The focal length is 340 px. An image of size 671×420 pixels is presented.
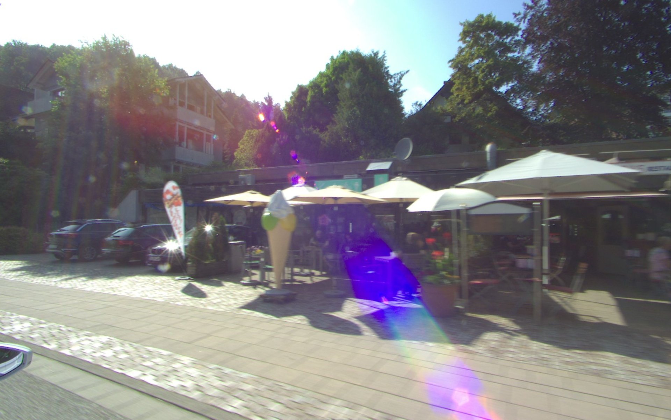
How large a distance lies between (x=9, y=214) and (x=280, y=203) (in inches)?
816

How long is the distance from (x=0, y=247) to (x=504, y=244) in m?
20.4

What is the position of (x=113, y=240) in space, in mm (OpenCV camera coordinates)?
(-7677, 798, 11865)

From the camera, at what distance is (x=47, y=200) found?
1995 centimetres

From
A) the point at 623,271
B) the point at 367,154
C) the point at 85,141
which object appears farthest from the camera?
the point at 367,154

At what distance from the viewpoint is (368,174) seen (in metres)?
15.4

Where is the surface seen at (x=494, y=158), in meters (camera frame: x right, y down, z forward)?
(6.19, -2.19, 13.37)

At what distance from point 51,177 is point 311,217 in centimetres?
1661

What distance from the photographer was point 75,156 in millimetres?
23063

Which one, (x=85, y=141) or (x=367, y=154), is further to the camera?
(x=367, y=154)

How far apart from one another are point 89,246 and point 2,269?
8.73ft

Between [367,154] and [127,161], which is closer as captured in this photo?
[127,161]

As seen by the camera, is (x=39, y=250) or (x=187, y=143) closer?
(x=39, y=250)

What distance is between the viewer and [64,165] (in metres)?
21.3

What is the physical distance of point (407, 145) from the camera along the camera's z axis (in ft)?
48.6

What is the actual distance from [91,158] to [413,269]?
23.4m

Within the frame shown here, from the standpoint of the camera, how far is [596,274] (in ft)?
35.5

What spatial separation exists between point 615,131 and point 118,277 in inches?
1580

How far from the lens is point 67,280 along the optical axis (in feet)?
28.9

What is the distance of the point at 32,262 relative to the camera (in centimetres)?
1228

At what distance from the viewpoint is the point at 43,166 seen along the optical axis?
2303 cm

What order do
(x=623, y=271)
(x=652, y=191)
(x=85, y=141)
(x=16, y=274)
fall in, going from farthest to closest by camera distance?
(x=85, y=141) > (x=623, y=271) > (x=16, y=274) > (x=652, y=191)

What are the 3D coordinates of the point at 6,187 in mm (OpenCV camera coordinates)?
(-17940, -1524, 18654)
